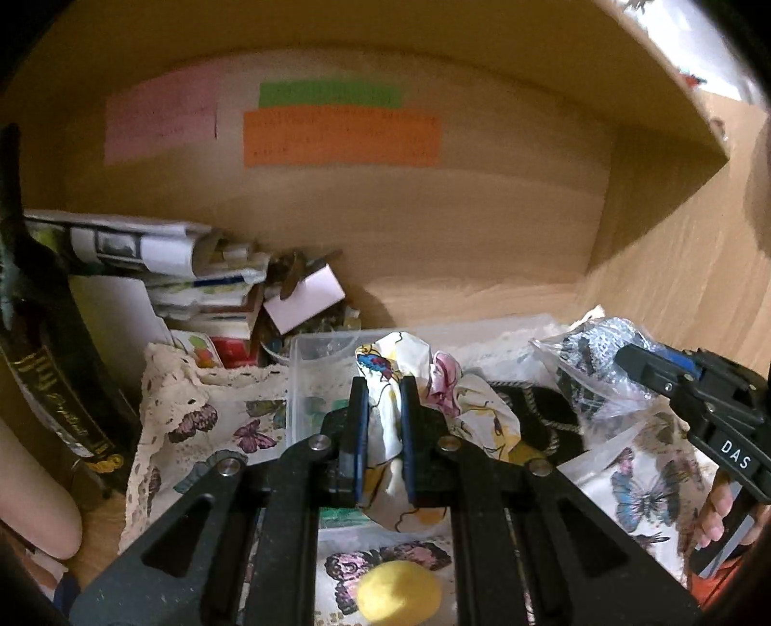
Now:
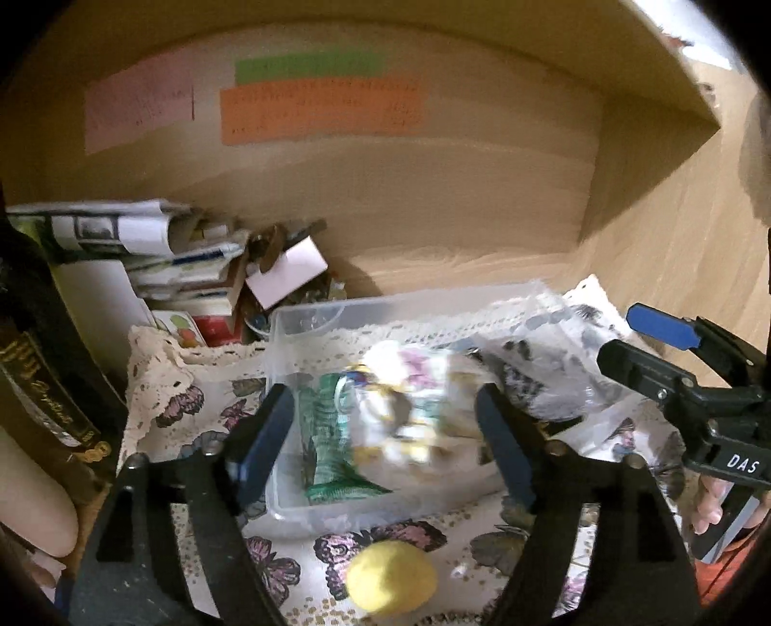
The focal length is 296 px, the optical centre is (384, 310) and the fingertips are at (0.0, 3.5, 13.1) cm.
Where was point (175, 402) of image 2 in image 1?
[188, 419]
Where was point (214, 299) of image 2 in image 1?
[233, 322]
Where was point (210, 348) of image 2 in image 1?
[227, 370]
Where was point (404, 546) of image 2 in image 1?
[411, 565]
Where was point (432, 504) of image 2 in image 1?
[439, 526]
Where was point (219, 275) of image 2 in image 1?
[240, 300]
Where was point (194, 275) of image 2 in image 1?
[215, 299]
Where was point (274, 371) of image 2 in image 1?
[291, 394]
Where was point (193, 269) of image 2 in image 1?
[214, 293]
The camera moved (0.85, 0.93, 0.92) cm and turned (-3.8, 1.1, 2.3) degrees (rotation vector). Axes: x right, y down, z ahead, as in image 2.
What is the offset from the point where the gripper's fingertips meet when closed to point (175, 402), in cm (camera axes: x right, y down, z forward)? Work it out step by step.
Same point in image 1: (188, 419)
Lens distortion: too large to triangulate
Estimated depth ≈ 20.6 cm
Right of the camera ≈ -18.7 cm
Down from the camera ≈ 8.3 cm
Offset = (right, down, depth) - fingertips = (-18.7, 8.3, 20.6) - (0.0, 3.5, 13.1) = (-18.7, 4.8, 7.5) cm
If I closed now, would that point be between the fingertips? no
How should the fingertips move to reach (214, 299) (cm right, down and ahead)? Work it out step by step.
Same point in image 1: (233, 322)
Lens distortion: too large to triangulate
Estimated depth ≈ 21.3 cm
Right of the camera ≈ -13.9 cm
Down from the camera ≈ -0.9 cm
Offset = (right, down, depth) - fingertips = (-13.9, -0.9, 21.3) - (0.0, 3.5, 13.1) = (-13.9, -4.4, 8.2) cm
If I closed now, would that point be between the fingertips? no
